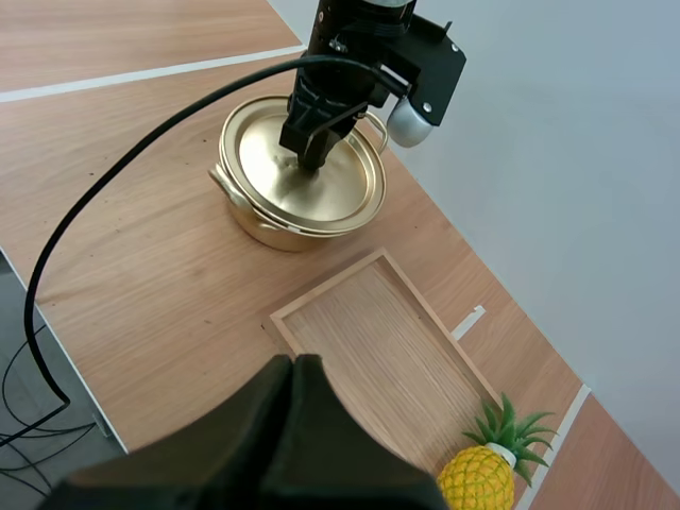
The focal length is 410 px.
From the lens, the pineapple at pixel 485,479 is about 331 mm away.
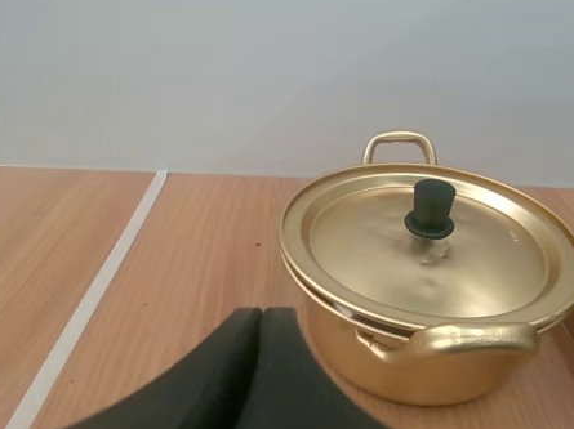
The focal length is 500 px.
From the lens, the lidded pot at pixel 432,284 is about 247 mm away.
